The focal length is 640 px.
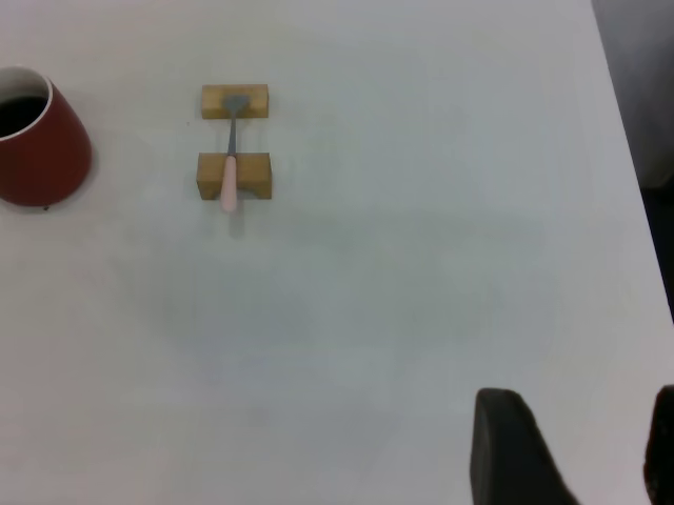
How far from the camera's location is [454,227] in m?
0.588

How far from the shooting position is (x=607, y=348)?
21.08 inches

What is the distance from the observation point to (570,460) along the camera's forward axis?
1.605 ft

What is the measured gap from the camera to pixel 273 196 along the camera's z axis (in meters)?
0.598

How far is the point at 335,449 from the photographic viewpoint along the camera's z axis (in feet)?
1.595

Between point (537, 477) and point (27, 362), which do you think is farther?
point (27, 362)

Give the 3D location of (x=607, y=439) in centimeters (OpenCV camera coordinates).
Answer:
(21.3, 14.0, 49.8)

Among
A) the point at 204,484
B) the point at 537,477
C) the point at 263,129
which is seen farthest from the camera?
the point at 263,129

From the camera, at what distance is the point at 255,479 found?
47.4cm

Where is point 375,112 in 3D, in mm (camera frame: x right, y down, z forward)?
(45, -149, 653)

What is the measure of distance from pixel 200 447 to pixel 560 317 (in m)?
0.314

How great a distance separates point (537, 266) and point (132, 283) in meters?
0.354

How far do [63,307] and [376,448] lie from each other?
28.0cm

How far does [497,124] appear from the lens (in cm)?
65.0

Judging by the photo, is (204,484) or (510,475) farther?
(204,484)

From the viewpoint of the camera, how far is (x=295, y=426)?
19.43 inches

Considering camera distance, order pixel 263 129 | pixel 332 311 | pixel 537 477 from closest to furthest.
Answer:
pixel 537 477, pixel 332 311, pixel 263 129

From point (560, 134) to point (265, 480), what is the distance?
43.7 centimetres

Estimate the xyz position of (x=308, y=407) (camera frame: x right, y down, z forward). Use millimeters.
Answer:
(-18, 117, 501)

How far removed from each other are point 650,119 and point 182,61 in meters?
0.936

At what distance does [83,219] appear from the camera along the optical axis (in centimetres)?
57.7

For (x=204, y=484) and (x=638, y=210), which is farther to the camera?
(x=638, y=210)

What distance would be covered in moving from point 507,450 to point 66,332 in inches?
19.29
